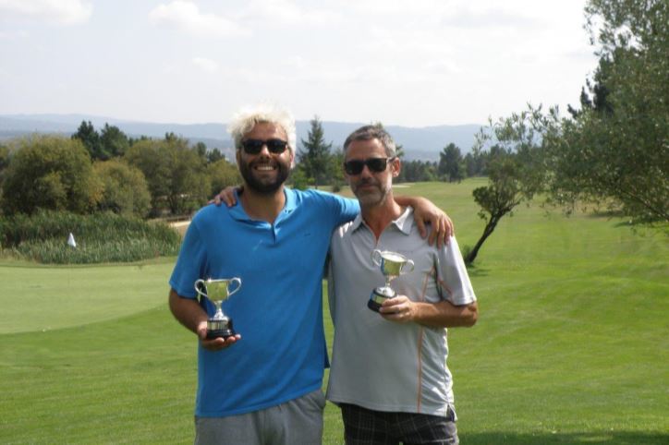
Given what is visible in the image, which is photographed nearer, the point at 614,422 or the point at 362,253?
the point at 362,253

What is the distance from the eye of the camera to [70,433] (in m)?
9.55

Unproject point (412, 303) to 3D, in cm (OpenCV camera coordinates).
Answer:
(36, 37, 422)

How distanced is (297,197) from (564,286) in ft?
64.9

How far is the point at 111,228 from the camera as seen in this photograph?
1629 inches

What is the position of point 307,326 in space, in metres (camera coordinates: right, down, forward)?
(-0.13, 0.51, 4.49)

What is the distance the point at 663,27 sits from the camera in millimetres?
9422

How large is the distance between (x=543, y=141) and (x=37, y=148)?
167ft

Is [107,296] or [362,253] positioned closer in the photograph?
[362,253]

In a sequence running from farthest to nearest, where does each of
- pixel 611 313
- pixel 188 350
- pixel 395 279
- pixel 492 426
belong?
pixel 611 313 → pixel 188 350 → pixel 492 426 → pixel 395 279

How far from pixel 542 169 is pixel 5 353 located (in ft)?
33.8

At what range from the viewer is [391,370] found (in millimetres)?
4359

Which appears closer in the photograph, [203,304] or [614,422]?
[203,304]

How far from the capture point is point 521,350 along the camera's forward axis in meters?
17.2

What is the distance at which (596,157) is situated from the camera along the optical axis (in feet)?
31.2

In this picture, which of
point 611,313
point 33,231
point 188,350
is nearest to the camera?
point 188,350

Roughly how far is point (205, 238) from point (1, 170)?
70325 mm

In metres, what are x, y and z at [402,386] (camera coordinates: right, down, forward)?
(0.32, 0.78, 4.36)

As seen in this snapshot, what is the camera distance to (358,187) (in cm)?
449

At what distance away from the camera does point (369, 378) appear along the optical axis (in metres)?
4.38

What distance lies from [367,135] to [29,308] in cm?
1804

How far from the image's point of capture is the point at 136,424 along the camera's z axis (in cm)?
990

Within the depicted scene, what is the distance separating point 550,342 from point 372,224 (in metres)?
14.2
